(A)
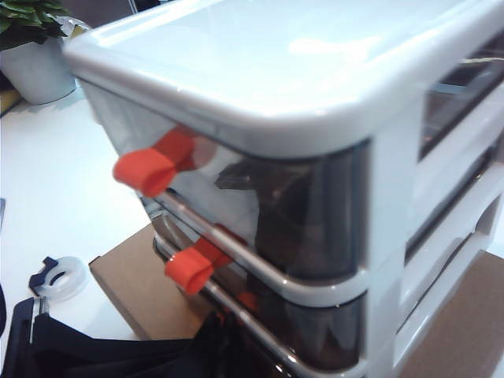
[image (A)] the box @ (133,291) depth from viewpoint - 0.238 metres
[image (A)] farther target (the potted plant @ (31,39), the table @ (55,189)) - The potted plant
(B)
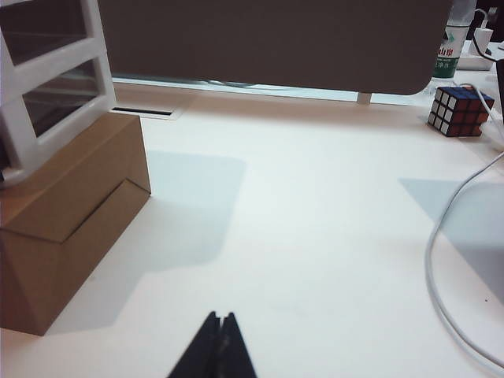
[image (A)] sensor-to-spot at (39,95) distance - 0.806 metres
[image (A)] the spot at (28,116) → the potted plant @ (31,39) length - 0.160 metres
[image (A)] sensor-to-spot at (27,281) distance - 0.387 metres
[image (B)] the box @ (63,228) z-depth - 0.247 metres
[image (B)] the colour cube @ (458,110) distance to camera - 0.542 metres
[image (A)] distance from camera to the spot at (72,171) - 0.559 metres
